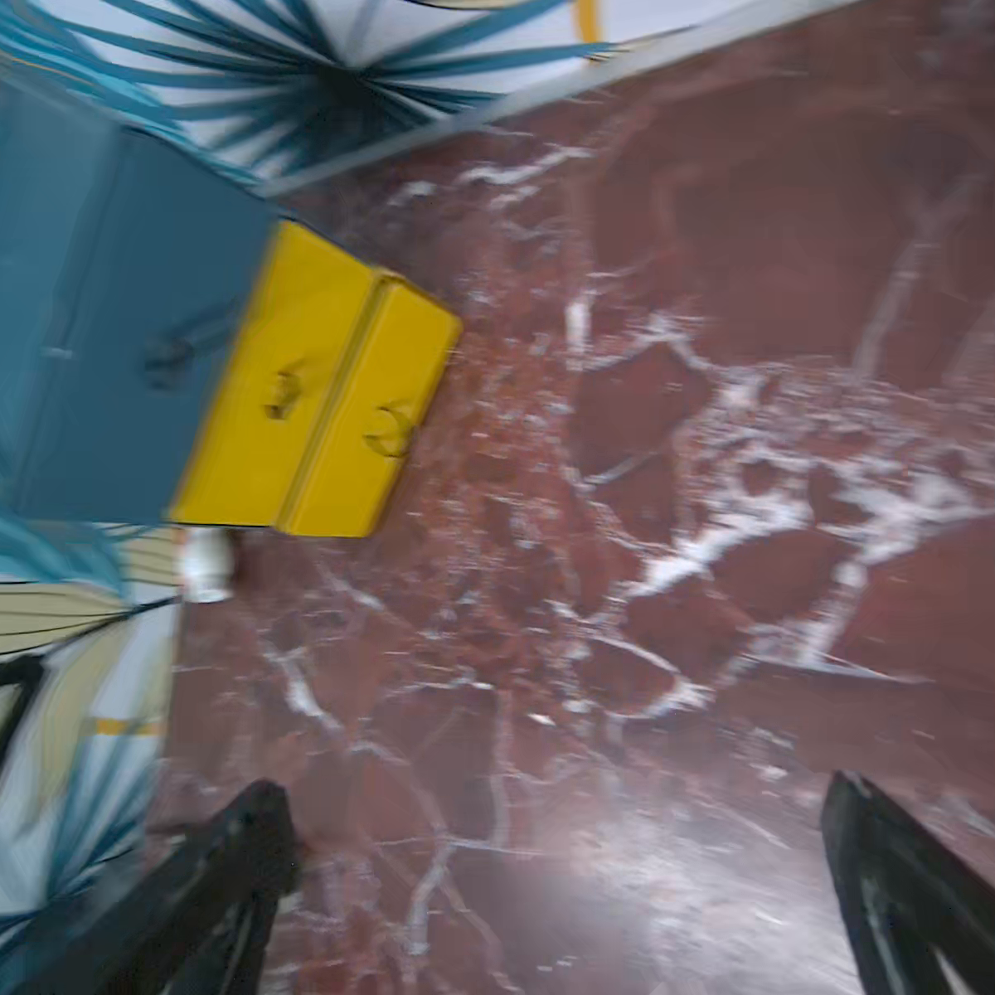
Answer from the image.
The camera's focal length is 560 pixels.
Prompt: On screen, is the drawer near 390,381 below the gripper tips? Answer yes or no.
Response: No.

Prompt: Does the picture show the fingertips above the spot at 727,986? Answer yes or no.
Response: Yes.

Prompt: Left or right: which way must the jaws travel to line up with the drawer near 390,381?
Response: Left.

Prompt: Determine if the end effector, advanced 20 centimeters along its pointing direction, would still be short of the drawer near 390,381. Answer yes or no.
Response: Yes.

